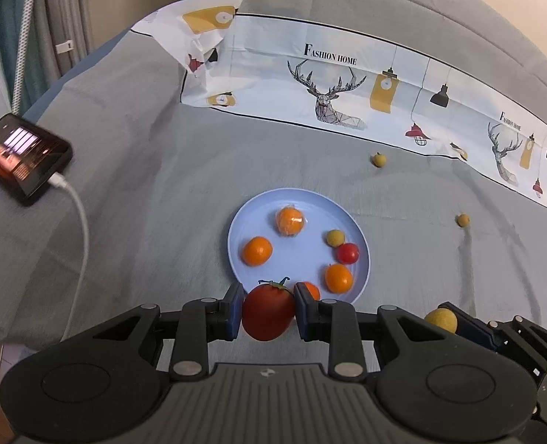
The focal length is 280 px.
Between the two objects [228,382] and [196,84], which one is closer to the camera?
[228,382]

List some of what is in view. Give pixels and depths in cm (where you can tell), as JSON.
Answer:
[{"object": "printed pillowcase", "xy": [351, 87], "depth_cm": 59.5}, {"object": "small yellow fruit", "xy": [335, 238], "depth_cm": 37.9}, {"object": "light blue plate", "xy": [300, 260], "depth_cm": 36.6}, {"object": "phone", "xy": [23, 160]}, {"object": "small red tomato", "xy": [348, 253], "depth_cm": 36.3}]

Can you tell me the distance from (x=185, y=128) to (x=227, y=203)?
183 mm

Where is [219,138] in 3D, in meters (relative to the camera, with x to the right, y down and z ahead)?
(-0.097, -0.150, 0.472)

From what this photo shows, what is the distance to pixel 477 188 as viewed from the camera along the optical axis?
0.534 meters

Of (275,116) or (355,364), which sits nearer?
(355,364)

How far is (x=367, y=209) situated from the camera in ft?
1.459

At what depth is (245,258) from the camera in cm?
33.6

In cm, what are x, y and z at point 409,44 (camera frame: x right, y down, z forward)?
(32.5, -42.2, 49.1)

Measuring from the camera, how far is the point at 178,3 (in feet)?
1.248

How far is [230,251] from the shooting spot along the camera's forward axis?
1.090 ft

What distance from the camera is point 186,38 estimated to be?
0.425m

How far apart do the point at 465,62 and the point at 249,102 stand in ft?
1.883

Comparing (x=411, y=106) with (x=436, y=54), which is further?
(x=411, y=106)

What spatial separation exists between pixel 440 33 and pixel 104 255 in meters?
0.794

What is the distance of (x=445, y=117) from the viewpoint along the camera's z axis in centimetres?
60.6

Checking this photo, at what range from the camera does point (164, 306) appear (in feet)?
0.984

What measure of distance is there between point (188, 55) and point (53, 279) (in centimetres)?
45.7
